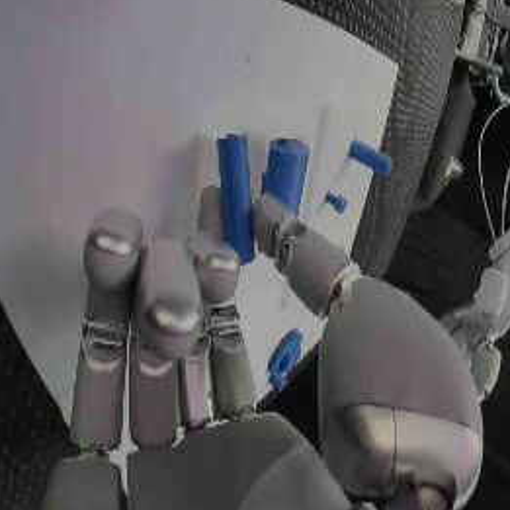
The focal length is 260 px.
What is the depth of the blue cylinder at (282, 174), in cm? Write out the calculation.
True span ≈ 2.3 cm
Endpoints: (266, 171), (304, 178)
Apparent span = √((304 - 266)² + (178 - 171)²) = 39 px
Distance = focal length × true span / apparent span = 260 × 2.3 / 39 = 15.3 cm
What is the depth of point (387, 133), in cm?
31.2
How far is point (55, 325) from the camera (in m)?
0.11
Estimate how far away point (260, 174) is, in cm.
17.3
